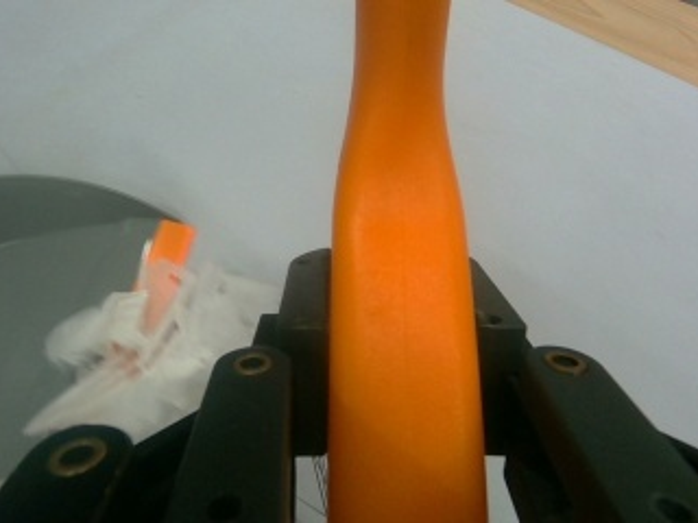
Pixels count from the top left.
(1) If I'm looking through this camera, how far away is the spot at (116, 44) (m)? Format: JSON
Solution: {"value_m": 0.306}
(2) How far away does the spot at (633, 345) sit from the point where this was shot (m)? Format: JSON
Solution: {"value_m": 0.196}
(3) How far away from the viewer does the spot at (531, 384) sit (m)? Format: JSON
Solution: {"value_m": 0.071}
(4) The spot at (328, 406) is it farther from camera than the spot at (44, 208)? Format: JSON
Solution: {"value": false}
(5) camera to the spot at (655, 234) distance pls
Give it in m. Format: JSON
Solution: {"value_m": 0.220}
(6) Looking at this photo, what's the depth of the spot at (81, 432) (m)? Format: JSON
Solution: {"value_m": 0.061}
